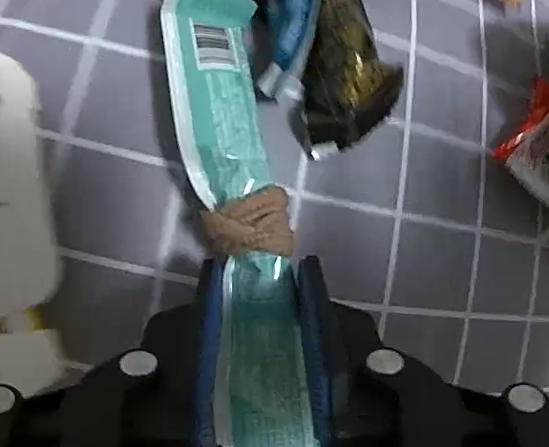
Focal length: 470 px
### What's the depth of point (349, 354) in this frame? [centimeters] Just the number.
8.7

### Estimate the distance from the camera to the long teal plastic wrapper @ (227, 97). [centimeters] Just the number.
13.0

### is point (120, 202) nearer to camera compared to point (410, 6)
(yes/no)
Yes

